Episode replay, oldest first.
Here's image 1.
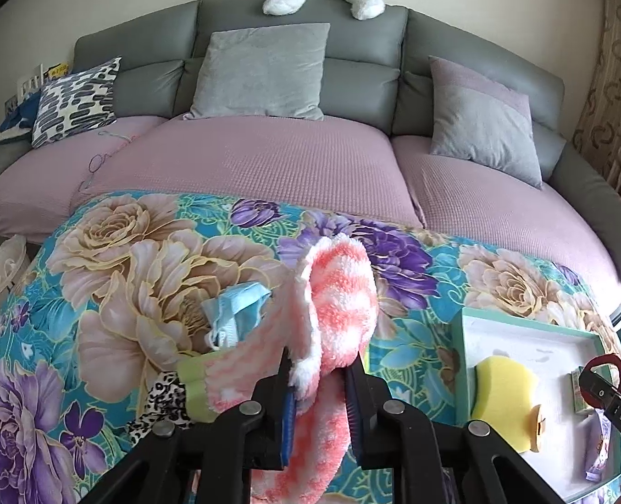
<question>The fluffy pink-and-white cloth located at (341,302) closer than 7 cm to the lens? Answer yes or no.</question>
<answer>No</answer>
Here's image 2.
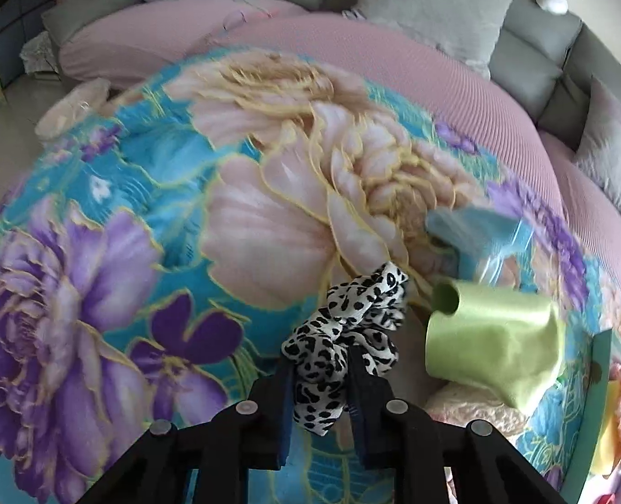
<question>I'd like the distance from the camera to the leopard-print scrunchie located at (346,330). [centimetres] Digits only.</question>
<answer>12.1</answer>
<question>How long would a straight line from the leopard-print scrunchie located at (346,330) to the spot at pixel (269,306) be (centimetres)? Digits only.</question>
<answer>5.1</answer>
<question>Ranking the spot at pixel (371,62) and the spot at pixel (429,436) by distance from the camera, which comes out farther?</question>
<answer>spot at pixel (371,62)</answer>
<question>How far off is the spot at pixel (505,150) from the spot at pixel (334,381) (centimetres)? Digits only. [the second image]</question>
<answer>43.3</answer>
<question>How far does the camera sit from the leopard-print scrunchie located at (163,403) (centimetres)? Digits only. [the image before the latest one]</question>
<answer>17.2</answer>
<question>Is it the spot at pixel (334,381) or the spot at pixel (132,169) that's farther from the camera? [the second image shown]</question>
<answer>spot at pixel (132,169)</answer>
